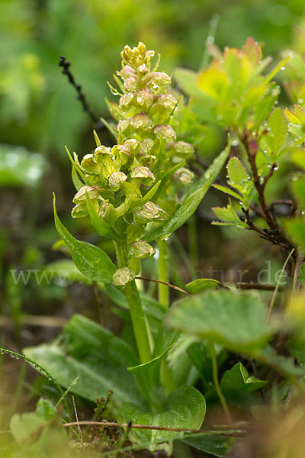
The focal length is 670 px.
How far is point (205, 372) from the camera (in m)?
0.22
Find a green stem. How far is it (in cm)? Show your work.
Location: (165, 303)
Endpoints: (162, 240), (167, 393)
Size in pixels = √((167 - 162)² + (393 - 240)²) = 153 px
Real size ≈ 5.2 cm
Distance = focal length · real size / size in pixels = 670 · 5.2 / 153 = 22.8 cm
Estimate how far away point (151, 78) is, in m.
0.19
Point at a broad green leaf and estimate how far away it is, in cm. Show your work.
Location: (89, 362)
Endpoints: (28, 346), (142, 400)
Size in pixels = √((142 - 28)² + (400 - 346)²) = 126 px
Real size ≈ 4.5 cm
Distance = focal length · real size / size in pixels = 670 · 4.5 / 126 = 23.9 cm
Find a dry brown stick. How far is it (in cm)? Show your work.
Location: (145, 427)
Endpoints: (64, 424), (235, 433)
Size in pixels = √((235 - 64)² + (433 - 424)²) = 171 px
Real size ≈ 4.7 cm
Distance = focal length · real size / size in pixels = 670 · 4.7 / 171 = 18.4 cm
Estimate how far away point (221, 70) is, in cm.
18.0
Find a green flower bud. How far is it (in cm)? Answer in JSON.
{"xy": [149, 213], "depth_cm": 18.6}
